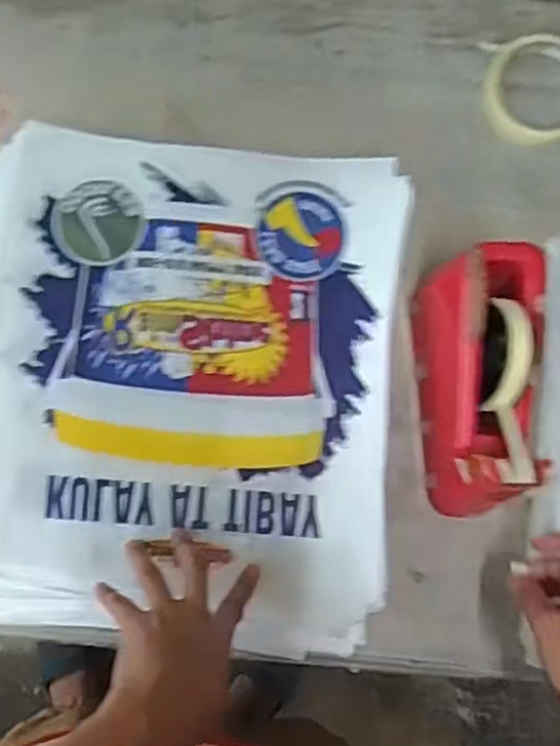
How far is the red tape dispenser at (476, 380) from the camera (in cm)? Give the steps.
Endpoints: (478, 244), (476, 515)
Actual size ~ 21.3 cm
Apparent size = sqrt((478 - 476)**2 + (515 - 244)**2) = 271 px
Focal length ~ 720 px
Depth = focal length * actual size / apparent size = 720 * 21.3 / 271 = 56.6 cm
